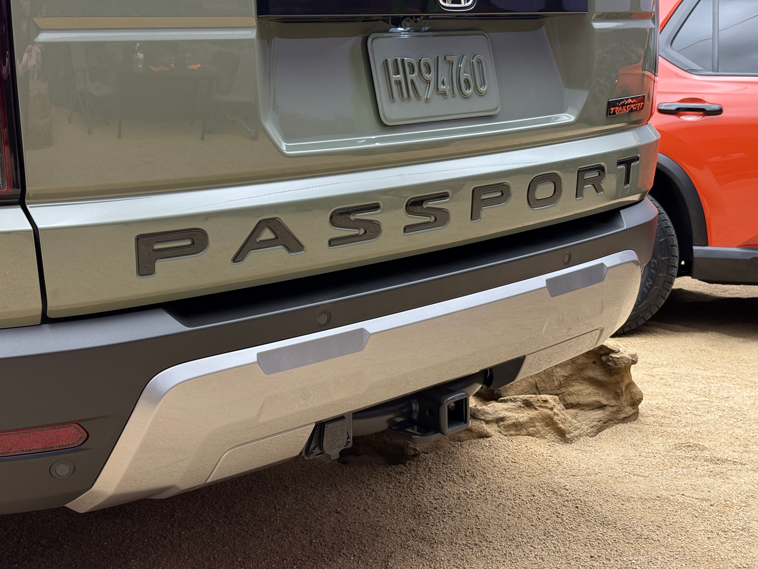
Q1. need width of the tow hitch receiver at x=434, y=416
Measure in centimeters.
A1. 10

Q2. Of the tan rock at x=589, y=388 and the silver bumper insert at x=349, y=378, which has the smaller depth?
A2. silver bumper insert

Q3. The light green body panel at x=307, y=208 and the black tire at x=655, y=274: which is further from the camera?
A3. black tire

